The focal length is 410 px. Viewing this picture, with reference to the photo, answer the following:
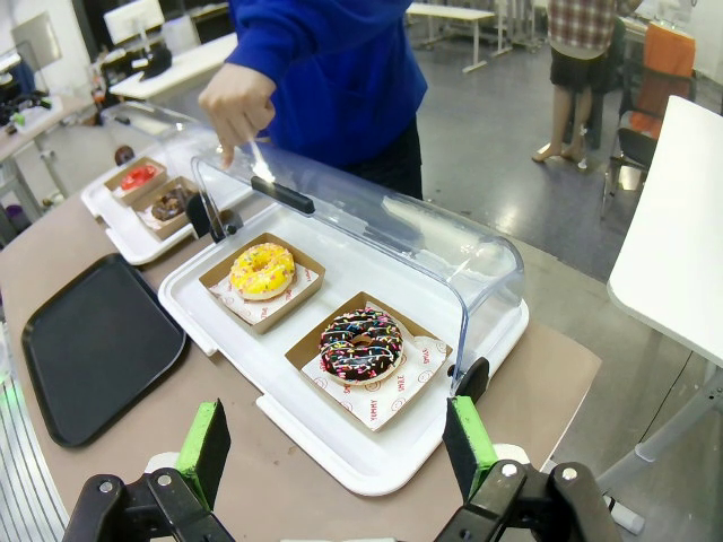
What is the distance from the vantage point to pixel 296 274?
22.51 inches

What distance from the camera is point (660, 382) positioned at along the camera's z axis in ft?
3.84

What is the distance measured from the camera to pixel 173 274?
0.58 m

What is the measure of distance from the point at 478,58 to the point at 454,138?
7.131 feet

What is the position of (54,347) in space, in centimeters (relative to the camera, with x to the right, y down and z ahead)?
(-51.1, 11.3, 53.7)

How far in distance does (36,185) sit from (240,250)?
364.2cm

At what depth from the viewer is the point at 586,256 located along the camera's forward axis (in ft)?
5.92

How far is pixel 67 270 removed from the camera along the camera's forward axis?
0.67m

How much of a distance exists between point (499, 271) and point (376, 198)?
0.479 ft

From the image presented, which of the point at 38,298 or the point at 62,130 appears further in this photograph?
the point at 62,130

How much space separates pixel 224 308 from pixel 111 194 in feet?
1.81

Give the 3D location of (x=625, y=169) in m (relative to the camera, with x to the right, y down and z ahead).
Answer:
(1.799, -0.748, 2.315)

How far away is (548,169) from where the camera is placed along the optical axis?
2.38 meters

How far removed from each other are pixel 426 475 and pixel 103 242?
0.74 m

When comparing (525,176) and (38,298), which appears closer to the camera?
(38,298)

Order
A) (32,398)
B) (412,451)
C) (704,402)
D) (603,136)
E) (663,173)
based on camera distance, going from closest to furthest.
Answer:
(412,451), (32,398), (704,402), (663,173), (603,136)

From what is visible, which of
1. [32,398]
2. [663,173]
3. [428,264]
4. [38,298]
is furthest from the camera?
[663,173]

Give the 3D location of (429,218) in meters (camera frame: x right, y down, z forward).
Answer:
(0.065, -0.058, 0.383)

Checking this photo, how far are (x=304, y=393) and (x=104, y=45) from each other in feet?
16.48

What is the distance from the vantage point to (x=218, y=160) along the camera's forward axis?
49.0 centimetres

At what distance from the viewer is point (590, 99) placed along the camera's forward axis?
202.6 cm

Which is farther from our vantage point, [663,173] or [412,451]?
[663,173]

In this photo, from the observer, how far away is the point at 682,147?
0.78 metres
